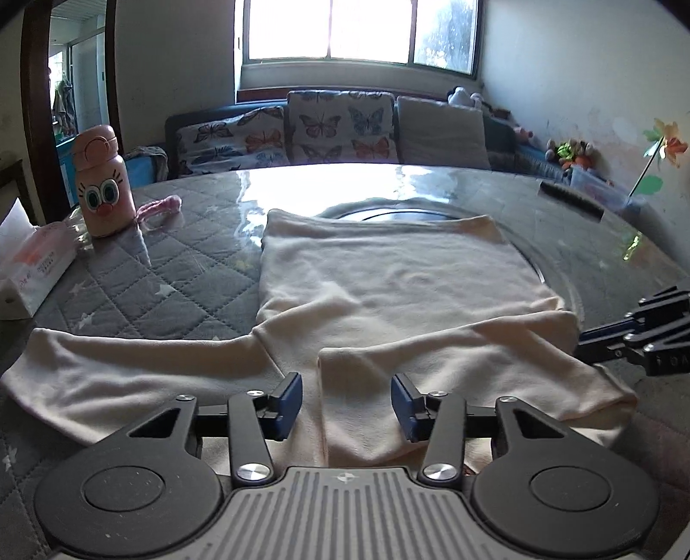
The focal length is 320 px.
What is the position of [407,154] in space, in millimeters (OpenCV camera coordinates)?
(350, -896, 1762)

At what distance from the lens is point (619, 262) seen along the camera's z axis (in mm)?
371

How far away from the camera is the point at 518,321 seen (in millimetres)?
220

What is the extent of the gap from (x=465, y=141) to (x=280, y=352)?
2.03 m

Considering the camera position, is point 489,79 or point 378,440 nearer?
point 378,440

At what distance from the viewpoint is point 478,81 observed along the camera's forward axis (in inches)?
90.63

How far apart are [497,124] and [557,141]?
457mm

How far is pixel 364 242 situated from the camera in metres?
0.34

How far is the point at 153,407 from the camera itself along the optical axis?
16.4cm

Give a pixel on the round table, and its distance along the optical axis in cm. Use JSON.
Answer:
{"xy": [193, 266], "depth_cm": 29.6}

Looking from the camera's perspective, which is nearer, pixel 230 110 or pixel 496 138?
pixel 230 110

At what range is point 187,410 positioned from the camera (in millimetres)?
83

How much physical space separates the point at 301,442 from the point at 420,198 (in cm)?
40.8

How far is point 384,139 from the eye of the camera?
5.526ft

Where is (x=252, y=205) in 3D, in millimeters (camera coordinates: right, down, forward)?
(-134, -137, 417)

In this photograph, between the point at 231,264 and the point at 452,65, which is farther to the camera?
the point at 452,65

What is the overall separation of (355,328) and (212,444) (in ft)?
0.42

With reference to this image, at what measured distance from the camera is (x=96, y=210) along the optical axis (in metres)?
0.32
